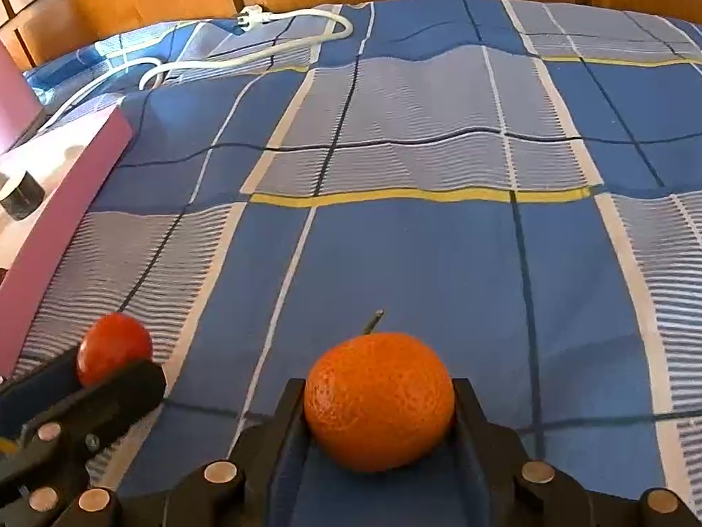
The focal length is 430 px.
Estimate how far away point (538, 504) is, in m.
0.067
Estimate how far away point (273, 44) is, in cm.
31.8
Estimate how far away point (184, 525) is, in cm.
6.0
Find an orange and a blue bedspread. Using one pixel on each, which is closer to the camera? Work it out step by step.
Orange: at (380, 403), depth ≈ 9.4 cm
Blue bedspread: at (676, 267), depth ≈ 13.9 cm
Comparison: 9.4 < 13.9
Answer: orange
